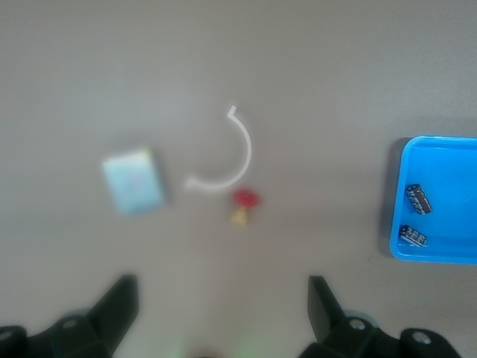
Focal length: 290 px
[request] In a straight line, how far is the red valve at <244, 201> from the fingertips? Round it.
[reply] 43 centimetres
